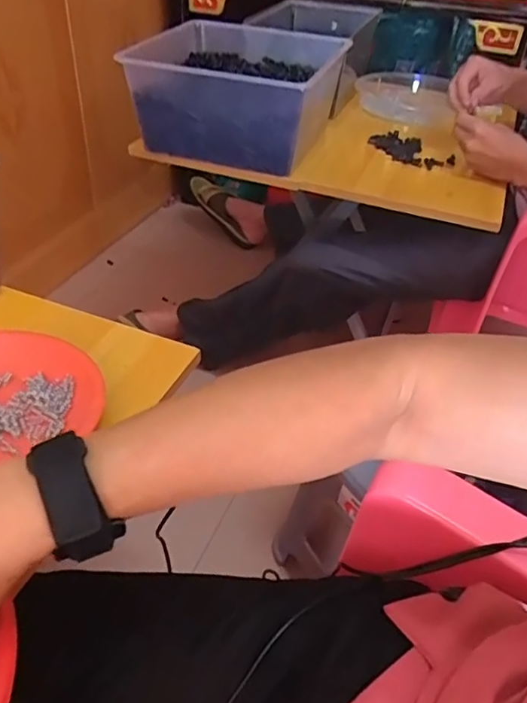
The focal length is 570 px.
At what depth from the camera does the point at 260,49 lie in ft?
3.283

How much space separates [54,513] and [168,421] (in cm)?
6.5

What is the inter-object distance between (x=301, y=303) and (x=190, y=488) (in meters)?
0.808

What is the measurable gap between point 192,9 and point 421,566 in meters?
1.529

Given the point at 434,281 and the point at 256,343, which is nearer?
the point at 434,281

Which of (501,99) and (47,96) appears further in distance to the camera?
(47,96)

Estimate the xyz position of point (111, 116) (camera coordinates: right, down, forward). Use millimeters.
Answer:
(-447, -694, 1664)

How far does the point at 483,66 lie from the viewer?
921 mm

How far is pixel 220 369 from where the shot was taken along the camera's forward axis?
1280mm

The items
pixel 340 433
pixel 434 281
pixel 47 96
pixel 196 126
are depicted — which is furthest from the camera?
pixel 47 96

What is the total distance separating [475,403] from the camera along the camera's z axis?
0.268m

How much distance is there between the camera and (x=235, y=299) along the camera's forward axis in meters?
1.132

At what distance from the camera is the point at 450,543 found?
42.4 cm

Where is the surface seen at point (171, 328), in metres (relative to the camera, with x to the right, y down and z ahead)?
(-0.208, -0.052, 1.272)

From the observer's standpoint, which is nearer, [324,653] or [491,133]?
[324,653]

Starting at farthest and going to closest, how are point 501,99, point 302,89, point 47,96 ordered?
point 47,96 → point 501,99 → point 302,89

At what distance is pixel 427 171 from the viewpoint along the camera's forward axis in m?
0.965

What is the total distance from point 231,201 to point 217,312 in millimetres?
586

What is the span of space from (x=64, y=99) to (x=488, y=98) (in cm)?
93.0

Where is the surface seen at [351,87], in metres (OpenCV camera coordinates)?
(0.187, -0.559, 1.198)

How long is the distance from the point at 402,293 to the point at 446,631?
0.709m

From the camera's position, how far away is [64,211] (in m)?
1.530

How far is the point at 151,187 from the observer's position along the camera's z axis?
1864 millimetres
